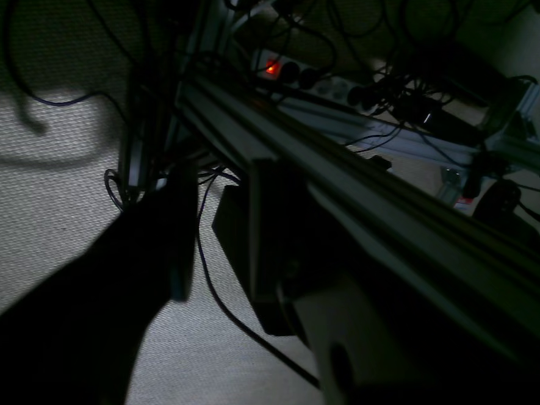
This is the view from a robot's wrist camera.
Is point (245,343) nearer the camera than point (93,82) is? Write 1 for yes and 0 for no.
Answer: 0
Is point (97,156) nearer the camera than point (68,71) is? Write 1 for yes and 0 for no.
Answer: 0
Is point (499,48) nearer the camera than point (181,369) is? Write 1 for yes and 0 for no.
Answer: 1
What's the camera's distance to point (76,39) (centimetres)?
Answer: 48
